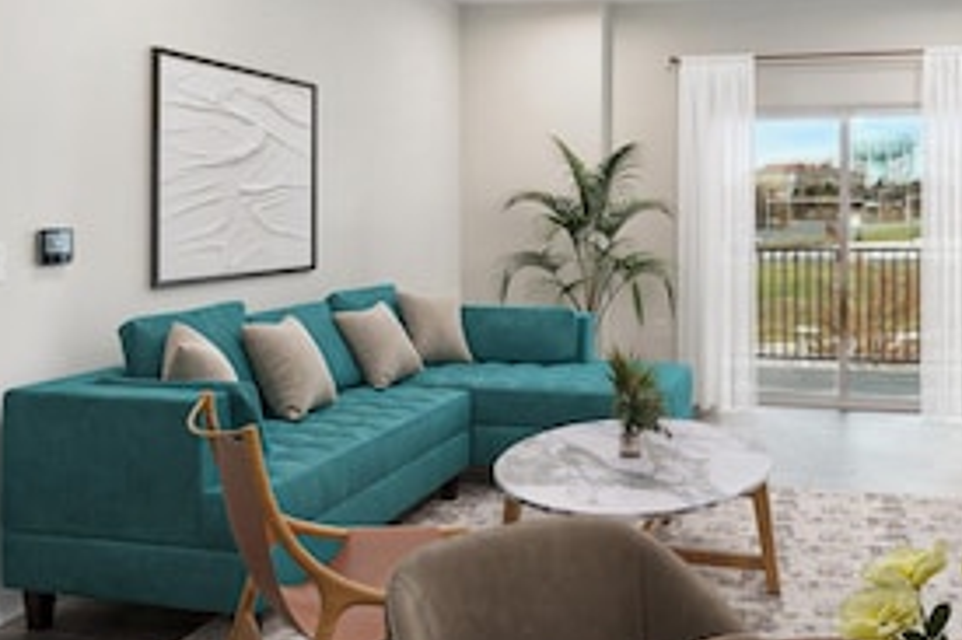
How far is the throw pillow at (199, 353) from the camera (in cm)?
336.5
